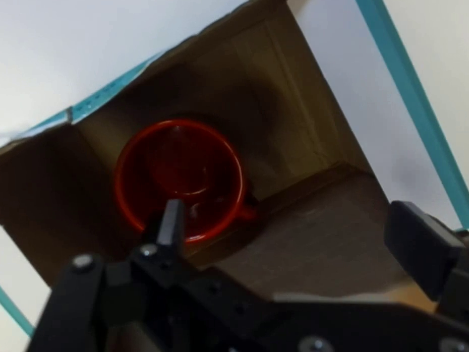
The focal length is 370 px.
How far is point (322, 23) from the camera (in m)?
0.17
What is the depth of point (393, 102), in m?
0.18
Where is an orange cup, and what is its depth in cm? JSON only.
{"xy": [181, 178], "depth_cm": 35.0}
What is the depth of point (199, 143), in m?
0.34
